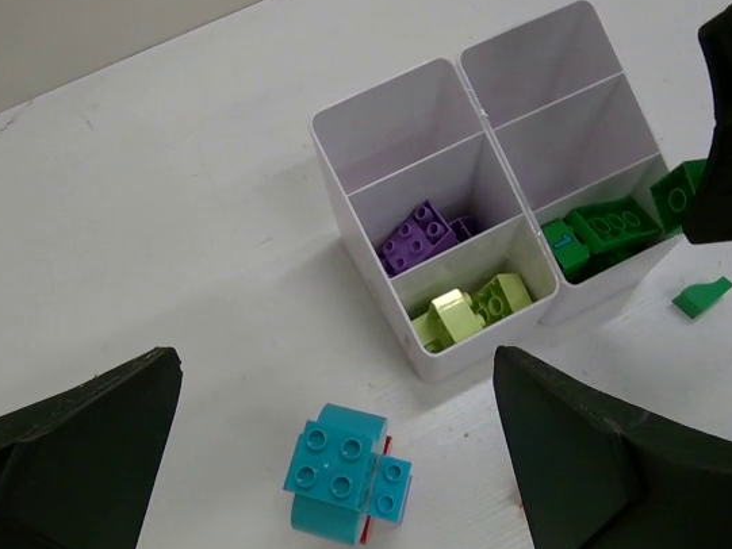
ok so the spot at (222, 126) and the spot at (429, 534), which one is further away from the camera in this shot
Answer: spot at (222, 126)
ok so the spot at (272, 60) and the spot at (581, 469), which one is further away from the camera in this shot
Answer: spot at (272, 60)
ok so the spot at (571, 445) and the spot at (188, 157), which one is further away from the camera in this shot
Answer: spot at (188, 157)
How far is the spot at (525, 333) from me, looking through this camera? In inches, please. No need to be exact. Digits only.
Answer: 15
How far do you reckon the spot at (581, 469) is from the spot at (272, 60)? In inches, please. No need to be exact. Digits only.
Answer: 20
